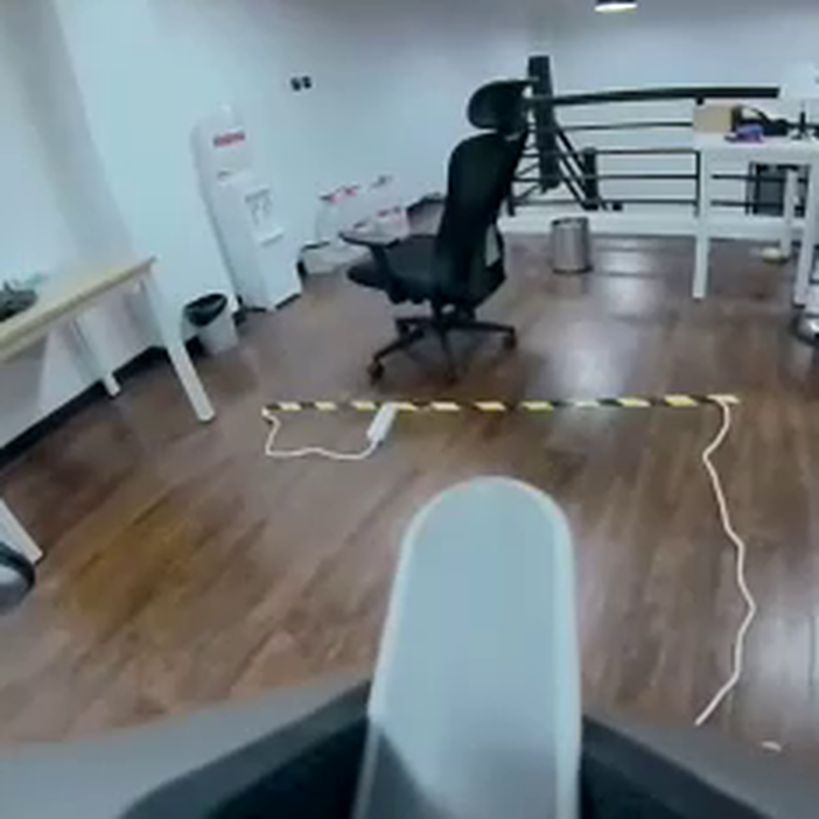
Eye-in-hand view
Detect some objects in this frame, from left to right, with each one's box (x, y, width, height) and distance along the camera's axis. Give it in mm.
1. black trash bin: [186, 294, 52, 60]; 2588 mm
2. black office chair: [346, 80, 182, 302]; 1853 mm

